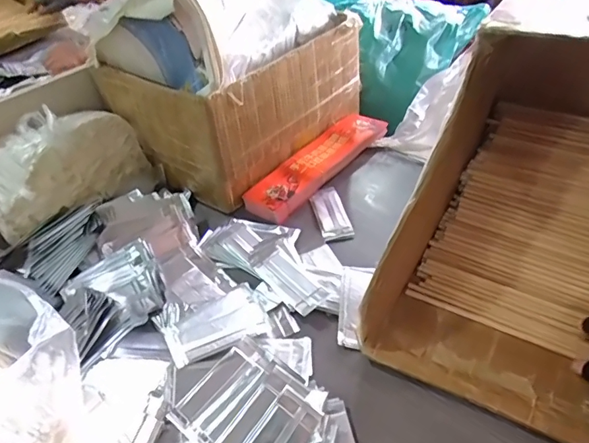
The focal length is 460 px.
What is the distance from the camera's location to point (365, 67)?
40.38 inches

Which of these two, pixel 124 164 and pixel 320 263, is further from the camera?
pixel 124 164

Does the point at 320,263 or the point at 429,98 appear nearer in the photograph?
the point at 320,263

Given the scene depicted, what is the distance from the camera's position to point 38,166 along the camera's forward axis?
2.314 ft

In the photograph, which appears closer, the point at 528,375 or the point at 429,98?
the point at 528,375

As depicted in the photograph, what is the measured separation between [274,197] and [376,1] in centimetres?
64.7

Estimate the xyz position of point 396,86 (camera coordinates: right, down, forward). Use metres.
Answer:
(0.237, -0.314, 1.051)

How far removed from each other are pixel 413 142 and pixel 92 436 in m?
0.704

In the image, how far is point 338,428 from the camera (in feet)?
1.584

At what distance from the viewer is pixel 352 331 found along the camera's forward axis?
0.563 m

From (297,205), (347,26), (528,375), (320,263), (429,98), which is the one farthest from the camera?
(429,98)

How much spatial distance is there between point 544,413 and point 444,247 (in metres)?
0.235

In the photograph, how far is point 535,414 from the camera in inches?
18.21

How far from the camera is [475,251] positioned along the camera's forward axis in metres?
0.612

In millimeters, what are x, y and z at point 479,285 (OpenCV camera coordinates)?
(239, 83, 589)

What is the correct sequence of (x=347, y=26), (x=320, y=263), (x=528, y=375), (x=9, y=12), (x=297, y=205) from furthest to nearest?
(x=9, y=12) → (x=347, y=26) → (x=297, y=205) → (x=320, y=263) → (x=528, y=375)

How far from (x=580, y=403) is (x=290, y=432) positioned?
0.299 meters

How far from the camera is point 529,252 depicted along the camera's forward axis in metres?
0.587

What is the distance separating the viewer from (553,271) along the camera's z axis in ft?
1.859

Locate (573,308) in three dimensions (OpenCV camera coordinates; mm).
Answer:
(333, 104, 542)

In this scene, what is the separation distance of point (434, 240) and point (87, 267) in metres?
0.498

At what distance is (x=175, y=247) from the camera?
2.244 feet

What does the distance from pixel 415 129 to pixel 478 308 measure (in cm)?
47.1
